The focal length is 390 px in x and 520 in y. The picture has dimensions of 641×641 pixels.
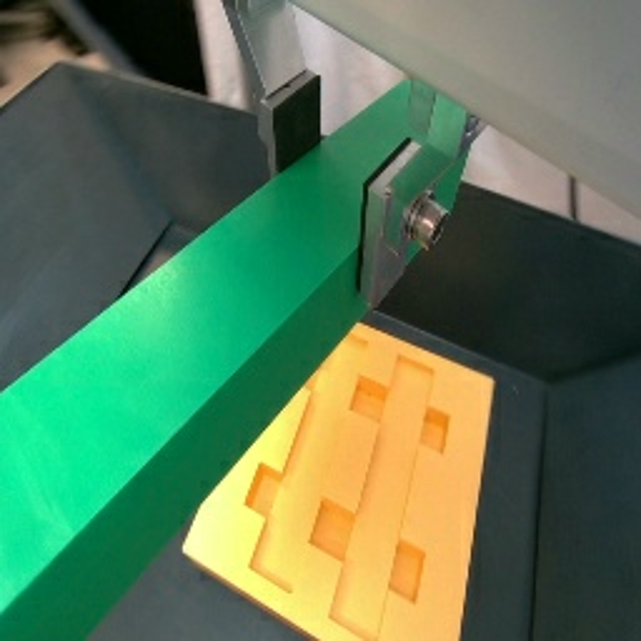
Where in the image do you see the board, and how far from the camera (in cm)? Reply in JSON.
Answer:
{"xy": [449, 484], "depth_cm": 35.5}

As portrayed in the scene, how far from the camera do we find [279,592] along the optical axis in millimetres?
319

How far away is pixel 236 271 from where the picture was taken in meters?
0.112

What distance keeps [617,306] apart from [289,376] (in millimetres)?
396

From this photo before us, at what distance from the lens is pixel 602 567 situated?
32.7cm

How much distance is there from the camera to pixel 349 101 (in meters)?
0.535

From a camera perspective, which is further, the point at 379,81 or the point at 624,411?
the point at 379,81

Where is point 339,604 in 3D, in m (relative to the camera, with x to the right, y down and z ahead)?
(0.021, 0.178, 0.322)

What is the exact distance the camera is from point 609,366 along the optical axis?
406 mm

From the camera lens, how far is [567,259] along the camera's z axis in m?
0.374

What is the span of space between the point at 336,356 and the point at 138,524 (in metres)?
0.345

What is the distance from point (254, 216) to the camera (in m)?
0.125

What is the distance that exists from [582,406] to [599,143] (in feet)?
1.438

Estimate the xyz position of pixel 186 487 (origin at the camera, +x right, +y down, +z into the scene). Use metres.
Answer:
(-0.033, 0.032, 0.100)

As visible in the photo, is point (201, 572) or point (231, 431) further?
point (201, 572)

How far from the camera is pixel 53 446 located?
0.276 feet

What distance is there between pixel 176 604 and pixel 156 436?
0.342 metres

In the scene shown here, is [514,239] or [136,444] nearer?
[136,444]
